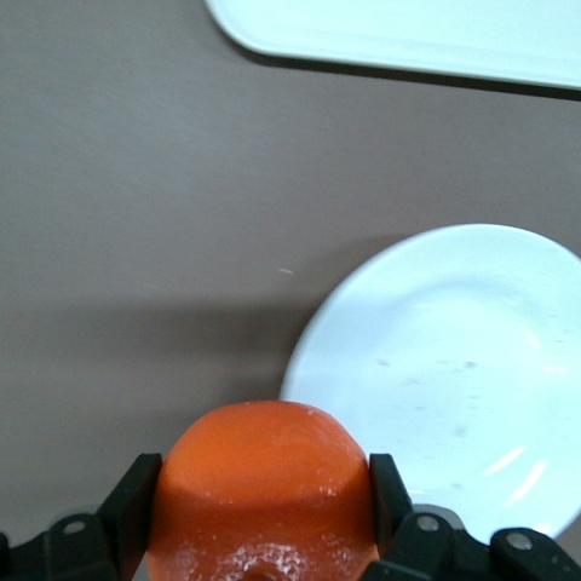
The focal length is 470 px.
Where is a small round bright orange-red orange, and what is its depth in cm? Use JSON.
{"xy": [262, 484], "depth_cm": 12.6}
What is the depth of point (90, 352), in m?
0.251
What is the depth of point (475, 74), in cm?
26.6
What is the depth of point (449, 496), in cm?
30.8
